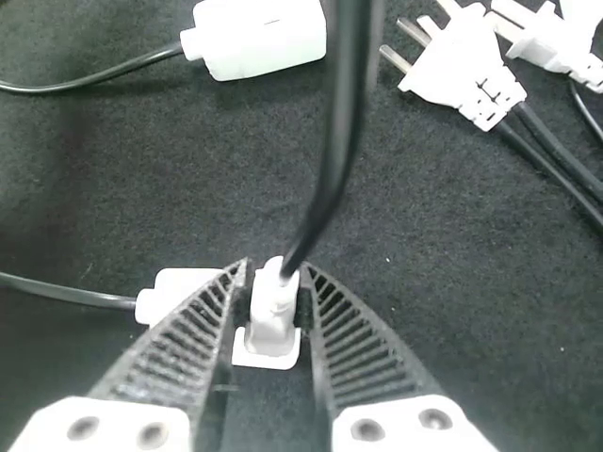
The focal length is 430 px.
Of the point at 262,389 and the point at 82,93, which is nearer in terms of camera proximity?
the point at 262,389

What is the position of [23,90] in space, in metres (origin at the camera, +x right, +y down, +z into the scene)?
(-0.113, -0.054, 0.178)

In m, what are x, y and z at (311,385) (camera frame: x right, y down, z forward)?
(0.005, 0.055, 0.142)

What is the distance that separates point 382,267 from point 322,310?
1.78 inches

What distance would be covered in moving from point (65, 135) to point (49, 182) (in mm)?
20

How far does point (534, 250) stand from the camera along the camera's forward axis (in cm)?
14.5

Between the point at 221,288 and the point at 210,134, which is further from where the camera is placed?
the point at 210,134

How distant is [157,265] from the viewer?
15.6cm

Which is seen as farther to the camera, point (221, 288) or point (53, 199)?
point (53, 199)

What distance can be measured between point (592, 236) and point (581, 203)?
0.012 metres

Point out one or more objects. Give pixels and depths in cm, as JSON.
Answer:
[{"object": "white two-prong plug", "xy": [268, 321], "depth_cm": 11.9}]

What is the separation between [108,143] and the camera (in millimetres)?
169

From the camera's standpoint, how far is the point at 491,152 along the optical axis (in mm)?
155

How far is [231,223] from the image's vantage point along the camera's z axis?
0.157 m

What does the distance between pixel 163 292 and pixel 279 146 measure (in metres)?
0.068

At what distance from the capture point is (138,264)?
0.513 ft

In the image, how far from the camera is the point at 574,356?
5.37 inches

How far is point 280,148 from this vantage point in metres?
0.162
